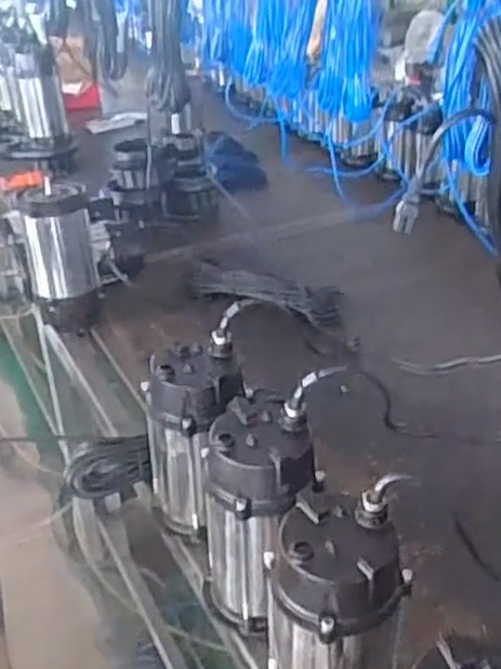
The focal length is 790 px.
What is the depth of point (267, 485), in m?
0.853
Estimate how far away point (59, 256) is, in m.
1.459
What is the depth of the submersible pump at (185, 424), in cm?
104.6
